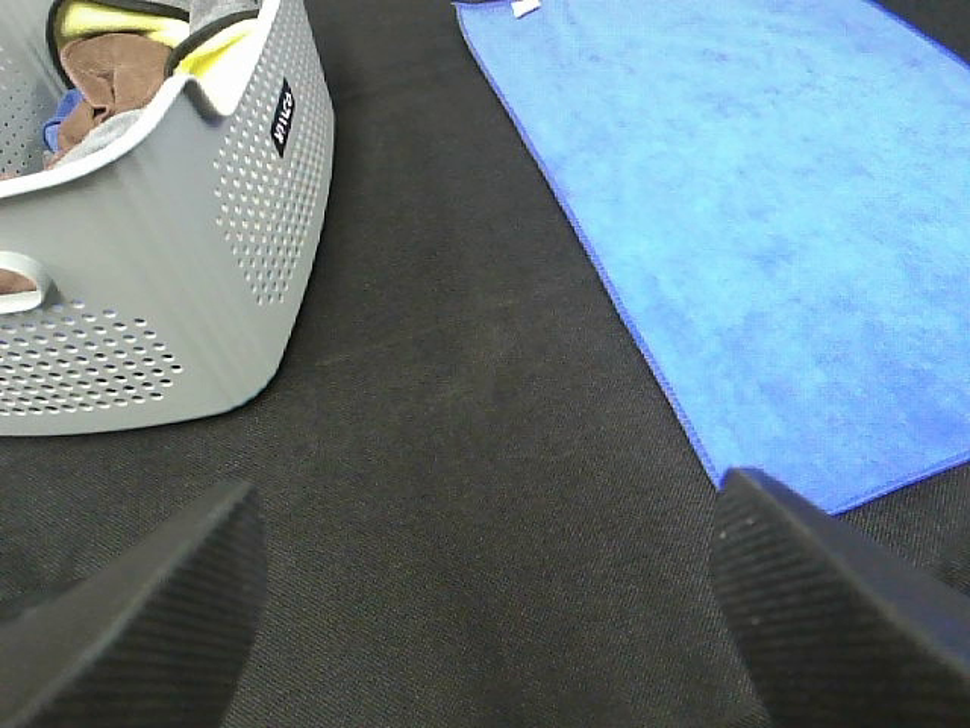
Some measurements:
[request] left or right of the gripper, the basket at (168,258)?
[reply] left
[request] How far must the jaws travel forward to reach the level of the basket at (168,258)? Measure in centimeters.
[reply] 24.2
